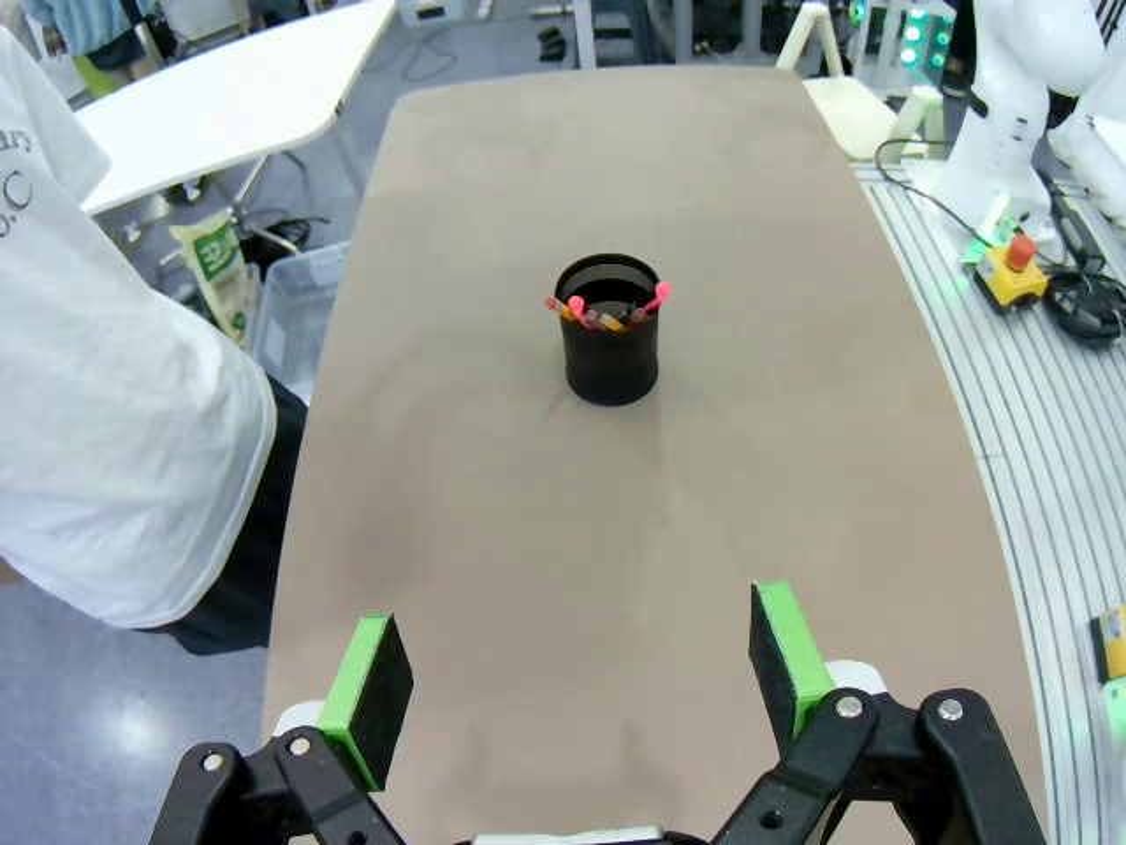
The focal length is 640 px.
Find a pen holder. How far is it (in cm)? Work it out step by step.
Location: (611, 365)
Endpoints: (604, 256), (612, 405)
Apparent size = sqrt((612 - 604)^2 + (405 - 256)^2) = 149 px
Physical size ≈ 12.3 cm
Depth = focal length * physical size / apparent size = 640 * 12.3 / 149 = 52.8 cm
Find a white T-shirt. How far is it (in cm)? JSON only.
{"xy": [138, 414], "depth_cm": 49.9}
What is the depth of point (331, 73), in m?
0.935
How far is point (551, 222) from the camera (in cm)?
66.5
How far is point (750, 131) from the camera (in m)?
0.729
